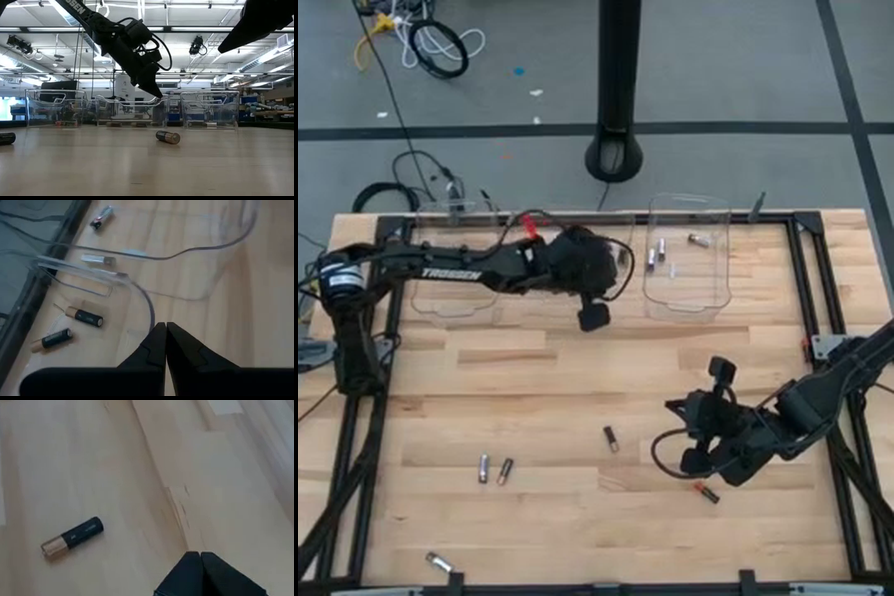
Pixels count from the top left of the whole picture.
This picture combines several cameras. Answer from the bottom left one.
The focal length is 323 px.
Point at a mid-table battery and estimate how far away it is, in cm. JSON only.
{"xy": [72, 537], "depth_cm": 24.7}
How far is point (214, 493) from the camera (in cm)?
31.4
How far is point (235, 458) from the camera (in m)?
0.346
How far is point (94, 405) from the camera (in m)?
0.347
